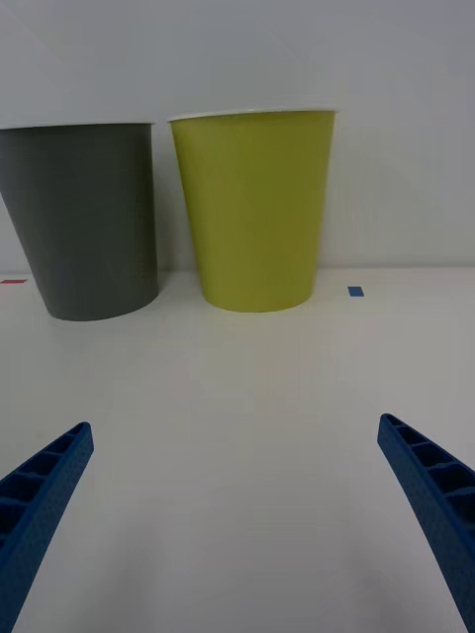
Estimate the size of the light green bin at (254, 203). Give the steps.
Actual size ≈ 22.8 cm
Edge pixels: (252, 111), (261, 311)
Size in the image = sqrt((261 - 252)^2 + (311 - 111)^2) = 200 px
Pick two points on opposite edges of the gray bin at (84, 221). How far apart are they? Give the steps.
Actual size ≈ 22.7 cm
Edge pixels: (74, 125), (82, 319)
Size in the image = sqrt((82 - 74)^2 + (319 - 125)^2) = 194 px
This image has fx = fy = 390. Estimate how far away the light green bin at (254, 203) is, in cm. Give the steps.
Depth = focal length * actual size / size in the image = 390 * 22.8 / 200 = 44.5 cm
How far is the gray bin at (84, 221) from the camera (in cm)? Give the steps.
Depth = focal length * actual size / size in the image = 390 * 22.7 / 194 = 45.6 cm
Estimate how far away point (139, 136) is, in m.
0.444
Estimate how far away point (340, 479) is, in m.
0.254
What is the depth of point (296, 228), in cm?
45.8
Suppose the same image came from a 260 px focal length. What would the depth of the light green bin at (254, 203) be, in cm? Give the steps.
Depth = focal length * actual size / size in the image = 260 * 22.8 / 200 = 29.6 cm
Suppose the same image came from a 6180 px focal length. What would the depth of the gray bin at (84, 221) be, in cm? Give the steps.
Depth = focal length * actual size / size in the image = 6180 * 22.7 / 194 = 723.1 cm
